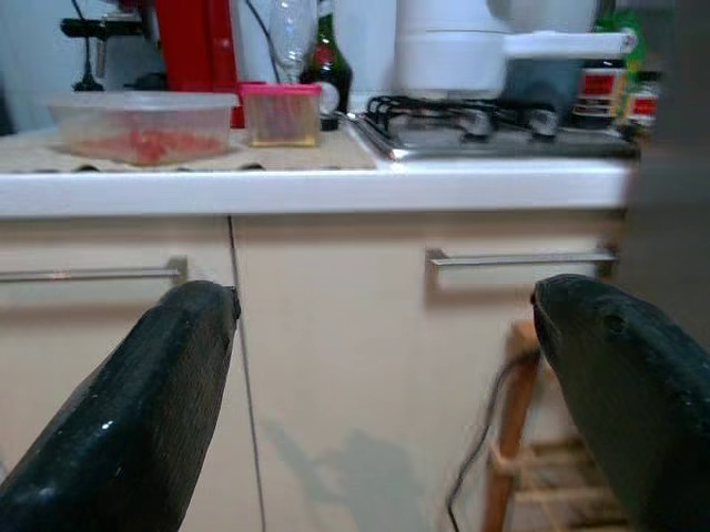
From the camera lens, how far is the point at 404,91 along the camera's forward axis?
2.479 ft

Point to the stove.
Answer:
[488,123]

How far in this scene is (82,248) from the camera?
43.0cm

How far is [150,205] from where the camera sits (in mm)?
408

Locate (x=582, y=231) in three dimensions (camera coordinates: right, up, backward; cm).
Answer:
(23.3, 2.8, -45.3)

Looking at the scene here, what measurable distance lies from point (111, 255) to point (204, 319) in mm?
411

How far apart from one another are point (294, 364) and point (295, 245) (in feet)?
0.47

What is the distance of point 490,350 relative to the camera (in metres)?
0.51

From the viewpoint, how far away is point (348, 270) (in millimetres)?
460

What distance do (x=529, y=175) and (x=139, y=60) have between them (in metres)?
0.75

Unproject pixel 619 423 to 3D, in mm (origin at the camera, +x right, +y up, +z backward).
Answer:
(43, -27, -73)

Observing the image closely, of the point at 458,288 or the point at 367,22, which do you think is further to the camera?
the point at 367,22

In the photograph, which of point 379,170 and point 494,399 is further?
point 494,399

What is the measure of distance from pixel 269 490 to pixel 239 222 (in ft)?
1.21

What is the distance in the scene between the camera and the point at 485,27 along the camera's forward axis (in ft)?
2.22

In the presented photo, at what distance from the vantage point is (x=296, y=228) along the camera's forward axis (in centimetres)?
43.9

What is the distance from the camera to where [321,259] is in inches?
17.84

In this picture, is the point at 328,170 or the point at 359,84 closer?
the point at 328,170
